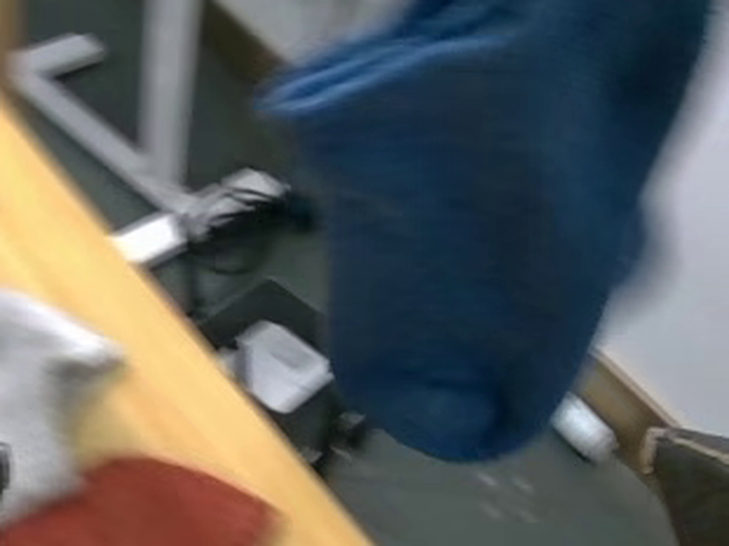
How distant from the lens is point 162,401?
302 millimetres

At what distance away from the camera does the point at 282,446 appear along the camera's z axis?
0.990 ft

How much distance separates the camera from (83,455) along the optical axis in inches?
10.92

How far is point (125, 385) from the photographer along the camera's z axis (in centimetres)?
30.3

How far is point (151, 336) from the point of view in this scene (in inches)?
12.62

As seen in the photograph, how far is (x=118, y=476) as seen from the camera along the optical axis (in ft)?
0.892

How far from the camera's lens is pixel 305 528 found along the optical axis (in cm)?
28.1

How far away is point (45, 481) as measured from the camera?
26.1cm
